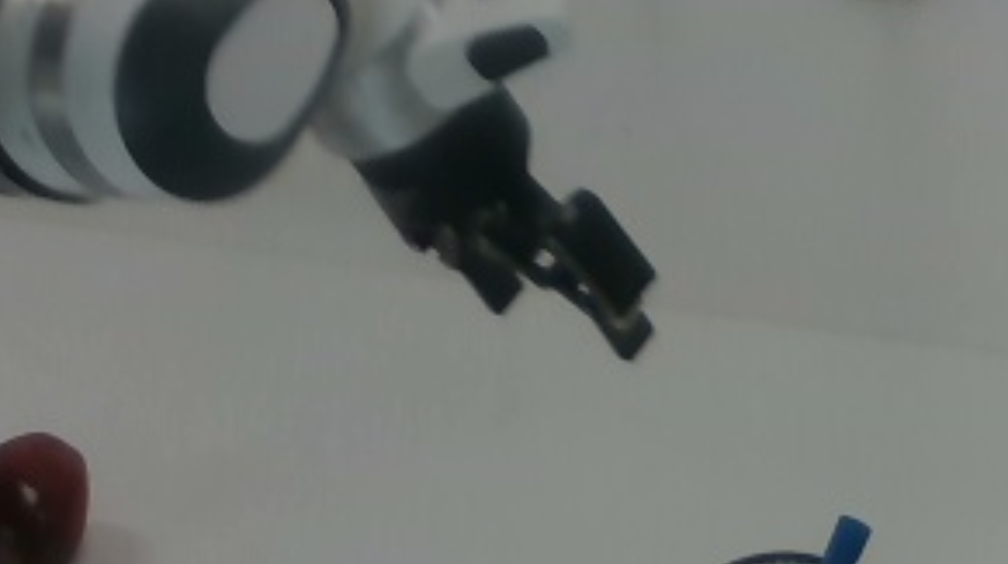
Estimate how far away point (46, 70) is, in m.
0.760
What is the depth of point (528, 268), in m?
0.941
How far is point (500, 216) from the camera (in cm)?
92.5
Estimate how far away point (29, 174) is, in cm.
80.1
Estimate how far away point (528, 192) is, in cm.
92.1
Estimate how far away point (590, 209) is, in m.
0.907
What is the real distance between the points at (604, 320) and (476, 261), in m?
0.093
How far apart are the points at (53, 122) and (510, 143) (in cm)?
21.5
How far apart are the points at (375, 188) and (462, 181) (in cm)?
4.0
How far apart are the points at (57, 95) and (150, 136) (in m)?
0.040
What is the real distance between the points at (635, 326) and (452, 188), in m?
0.119
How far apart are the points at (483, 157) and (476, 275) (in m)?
0.134
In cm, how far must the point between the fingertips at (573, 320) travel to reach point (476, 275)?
5.3
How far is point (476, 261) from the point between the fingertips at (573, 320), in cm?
5.5
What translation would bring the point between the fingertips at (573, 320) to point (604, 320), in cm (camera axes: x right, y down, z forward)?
1.5, 0.2, -5.7
